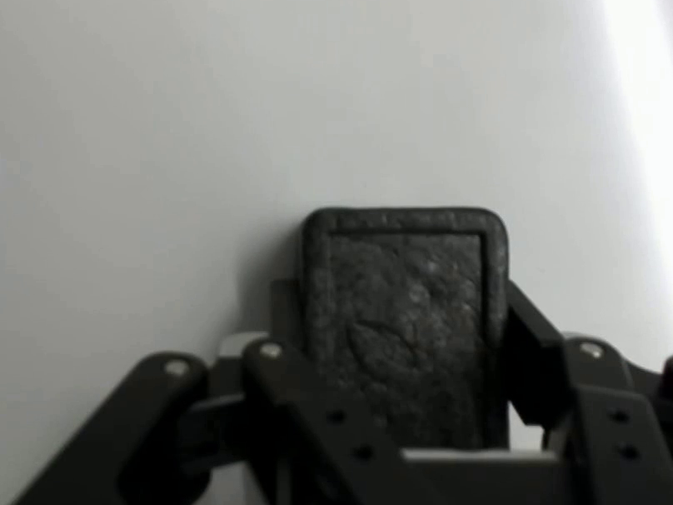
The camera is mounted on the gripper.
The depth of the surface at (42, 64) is 18.5 cm.
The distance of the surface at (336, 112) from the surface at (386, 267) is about 6.5 cm.
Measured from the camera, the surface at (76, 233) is 18.4 cm away.
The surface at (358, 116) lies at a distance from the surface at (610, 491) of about 13.6 cm.
